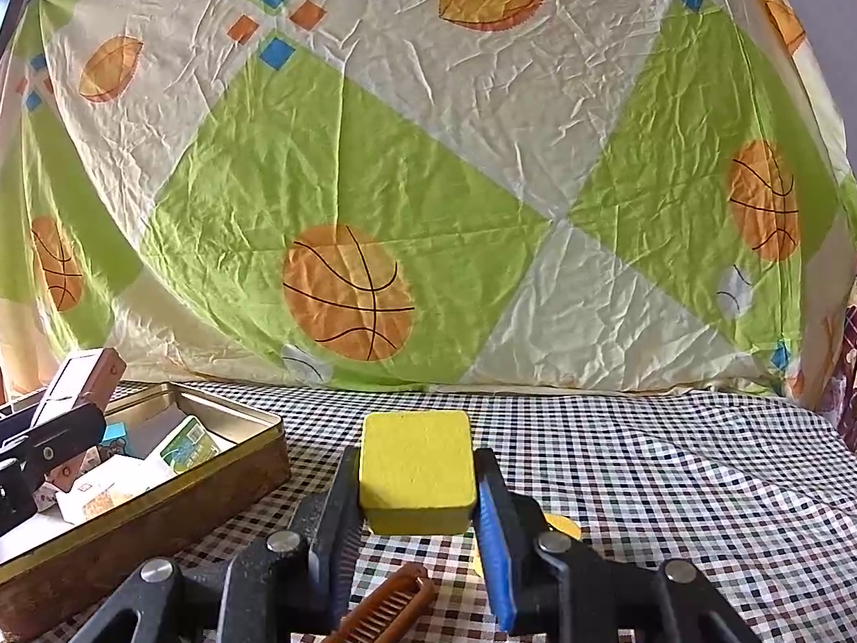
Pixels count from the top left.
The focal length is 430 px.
Query: If the brown comb gets picked up only if it is not farther from the camera than the yellow block at [415, 470], does the brown comb get picked up?
Result: No
Query: Imagine walking toward the camera from a point far beyond both objects along its line of sight. Which would you reach first, the yellow block at [415, 470] or the brown comb?
Result: The brown comb
